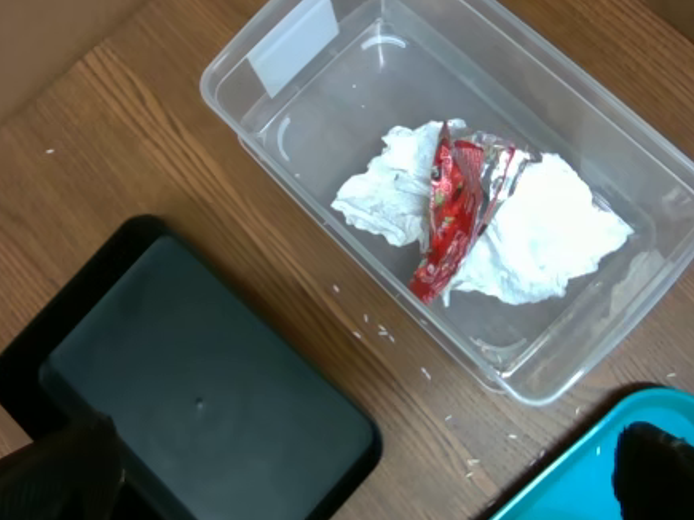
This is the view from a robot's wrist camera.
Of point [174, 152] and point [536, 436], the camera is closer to point [536, 436].
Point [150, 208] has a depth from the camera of 18 inches.
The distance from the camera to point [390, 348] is 17 inches.
